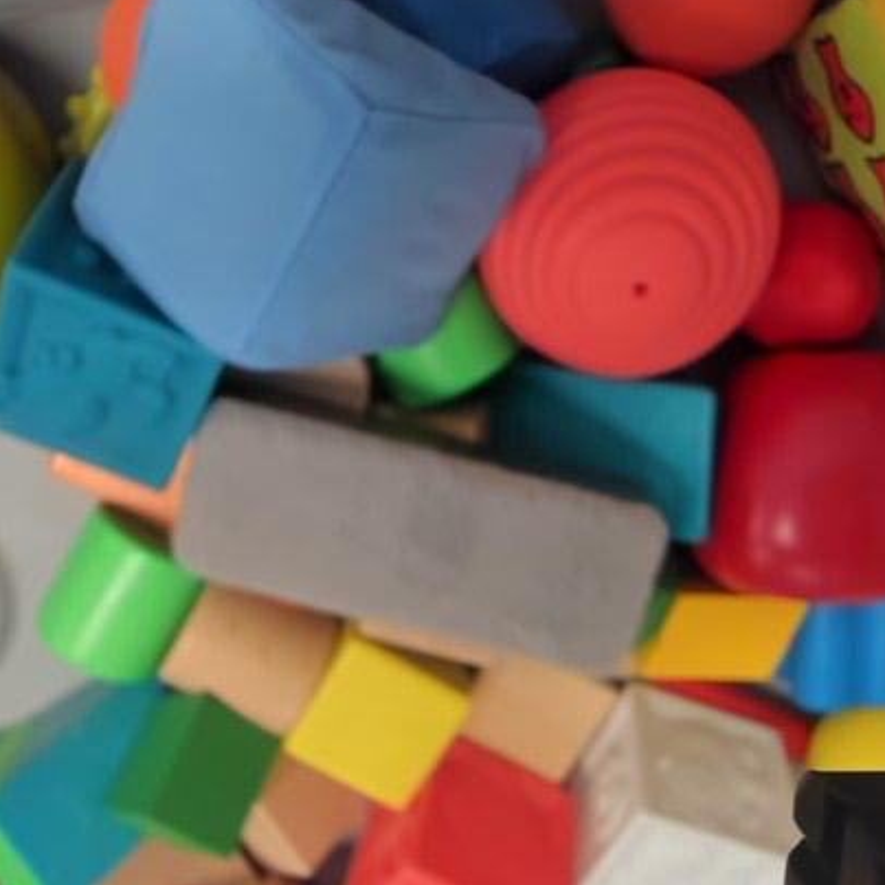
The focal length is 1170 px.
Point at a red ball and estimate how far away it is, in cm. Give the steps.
Location: (820, 297)
Endpoints: (802, 343), (847, 210)
Size in pixels = sqrt((847 - 802)^2 + (343 - 210)^2) = 140 px
Physical size ≈ 3.7 cm
Distance from the camera = focal length * physical size / size in pixels = 1170 * 3.7 / 140 = 30.9 cm
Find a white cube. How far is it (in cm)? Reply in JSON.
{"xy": [684, 791], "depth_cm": 34.8}
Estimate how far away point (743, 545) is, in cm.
31.8
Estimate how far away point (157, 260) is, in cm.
26.4
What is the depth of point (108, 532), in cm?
34.2
